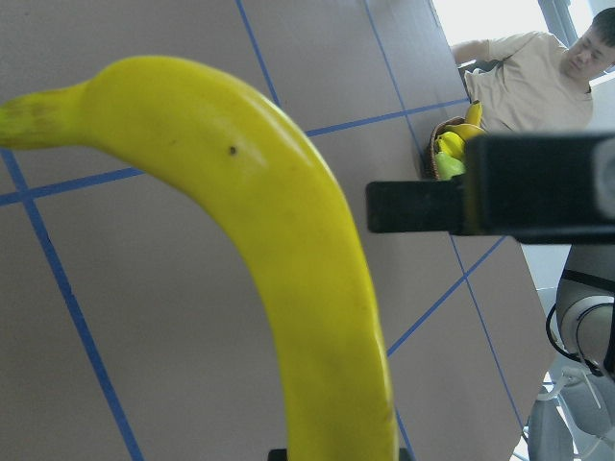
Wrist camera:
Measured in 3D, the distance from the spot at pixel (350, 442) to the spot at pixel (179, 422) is 42cm.
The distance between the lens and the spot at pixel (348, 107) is 84cm.
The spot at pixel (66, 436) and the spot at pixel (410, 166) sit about 78cm from each other.
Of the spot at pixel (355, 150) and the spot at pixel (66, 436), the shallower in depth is the spot at pixel (66, 436).
